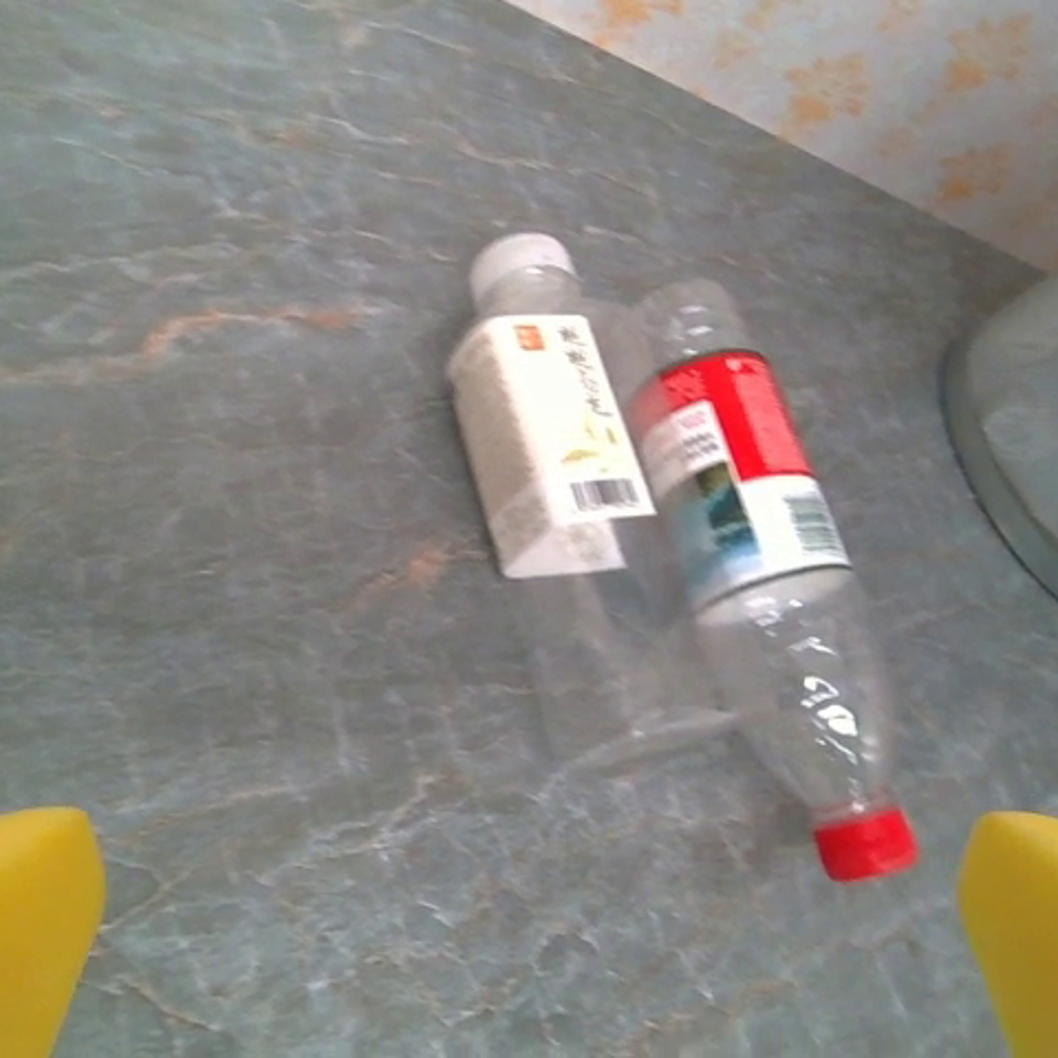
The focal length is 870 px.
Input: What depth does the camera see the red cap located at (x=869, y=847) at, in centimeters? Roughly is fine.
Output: 28
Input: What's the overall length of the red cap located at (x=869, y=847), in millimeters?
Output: 31
